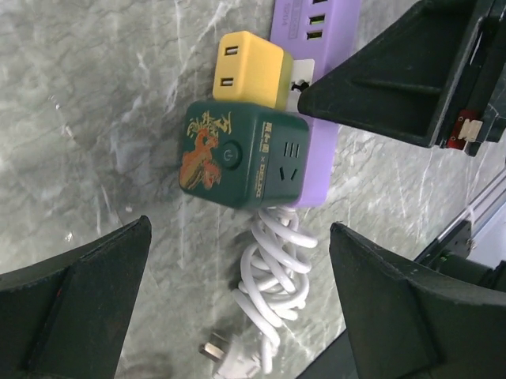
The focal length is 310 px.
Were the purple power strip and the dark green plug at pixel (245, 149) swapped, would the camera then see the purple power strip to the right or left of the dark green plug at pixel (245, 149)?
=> left
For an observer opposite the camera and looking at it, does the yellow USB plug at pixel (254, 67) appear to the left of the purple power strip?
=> no
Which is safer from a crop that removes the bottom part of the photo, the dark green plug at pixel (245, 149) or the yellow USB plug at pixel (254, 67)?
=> the yellow USB plug
